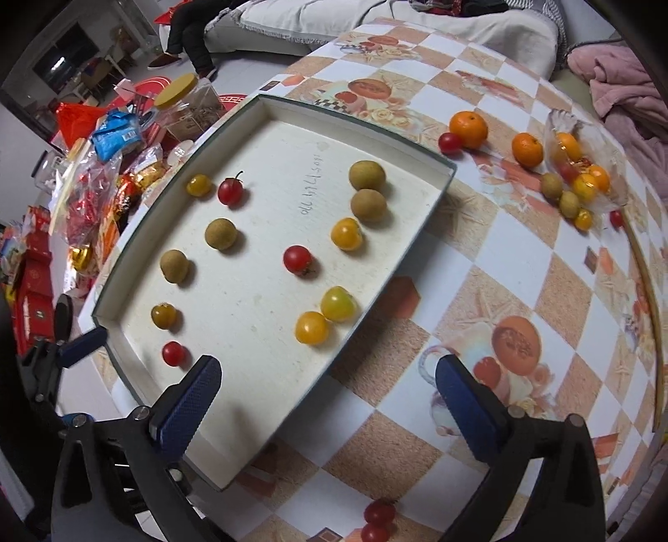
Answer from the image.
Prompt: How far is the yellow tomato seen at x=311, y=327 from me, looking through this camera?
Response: approximately 15.7 centimeters

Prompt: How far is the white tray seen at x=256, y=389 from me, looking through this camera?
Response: approximately 17.1 centimeters

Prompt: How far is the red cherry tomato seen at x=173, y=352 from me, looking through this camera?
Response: approximately 17.0 centimeters

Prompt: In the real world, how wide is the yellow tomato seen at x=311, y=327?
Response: approximately 2.2 centimeters

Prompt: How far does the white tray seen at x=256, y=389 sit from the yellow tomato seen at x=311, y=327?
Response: approximately 6.6 centimeters

